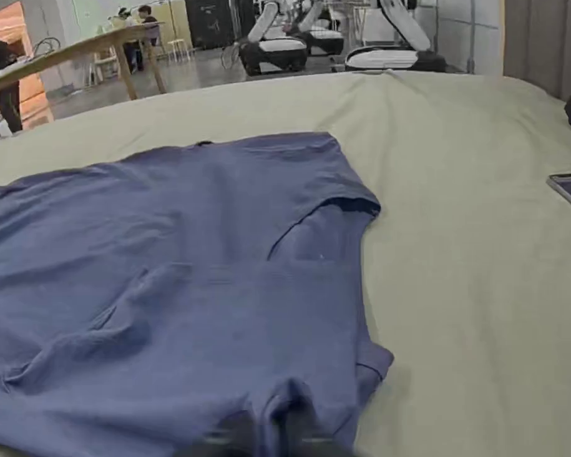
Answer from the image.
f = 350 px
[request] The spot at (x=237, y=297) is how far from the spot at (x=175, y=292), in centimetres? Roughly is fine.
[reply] Looks like 4 cm.
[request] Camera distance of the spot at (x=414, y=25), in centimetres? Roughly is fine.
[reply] The spot at (x=414, y=25) sits about 213 cm away.
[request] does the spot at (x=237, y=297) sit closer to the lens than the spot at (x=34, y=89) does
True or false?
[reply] true
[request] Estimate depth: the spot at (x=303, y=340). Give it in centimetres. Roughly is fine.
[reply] Roughly 19 cm.
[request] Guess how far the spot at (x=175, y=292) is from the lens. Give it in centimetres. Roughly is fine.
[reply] About 23 cm from the camera.
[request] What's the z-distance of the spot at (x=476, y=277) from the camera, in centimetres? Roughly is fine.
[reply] 24 cm or so.
